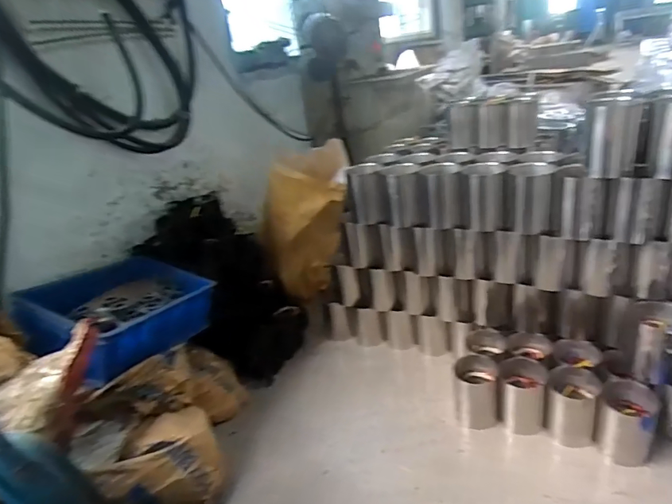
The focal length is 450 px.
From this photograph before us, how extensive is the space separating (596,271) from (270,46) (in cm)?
181.6

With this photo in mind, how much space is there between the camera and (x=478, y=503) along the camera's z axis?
0.988 meters

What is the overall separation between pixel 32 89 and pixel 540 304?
1.428 metres

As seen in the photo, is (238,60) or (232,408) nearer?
(232,408)

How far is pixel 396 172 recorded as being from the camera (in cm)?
127.7

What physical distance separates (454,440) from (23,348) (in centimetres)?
100.7

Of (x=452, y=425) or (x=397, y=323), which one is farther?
(x=397, y=323)

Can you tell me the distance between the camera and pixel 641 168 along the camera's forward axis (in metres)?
0.965

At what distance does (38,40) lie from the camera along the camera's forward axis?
1177mm

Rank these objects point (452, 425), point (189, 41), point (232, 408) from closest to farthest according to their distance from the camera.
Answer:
point (452, 425) → point (232, 408) → point (189, 41)

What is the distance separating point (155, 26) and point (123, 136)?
1.264 feet

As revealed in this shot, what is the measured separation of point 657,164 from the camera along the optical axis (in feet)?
3.100

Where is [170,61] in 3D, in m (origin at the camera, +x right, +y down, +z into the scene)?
(-0.549, -0.642, 1.596)

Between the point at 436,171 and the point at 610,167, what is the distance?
43.4 centimetres

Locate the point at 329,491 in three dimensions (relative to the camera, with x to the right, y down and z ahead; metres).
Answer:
(-0.011, 0.554, 1.048)

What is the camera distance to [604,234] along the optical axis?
1046mm

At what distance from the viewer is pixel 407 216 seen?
51.71 inches

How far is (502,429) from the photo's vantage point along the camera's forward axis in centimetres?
117.3

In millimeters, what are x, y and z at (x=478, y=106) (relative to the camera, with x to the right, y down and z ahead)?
(435, -442, 1339)

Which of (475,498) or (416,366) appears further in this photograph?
(416,366)

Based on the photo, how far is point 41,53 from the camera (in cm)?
119.3

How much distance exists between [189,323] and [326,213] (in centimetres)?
75.1

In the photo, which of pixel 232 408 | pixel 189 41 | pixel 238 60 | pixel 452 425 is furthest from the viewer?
pixel 238 60
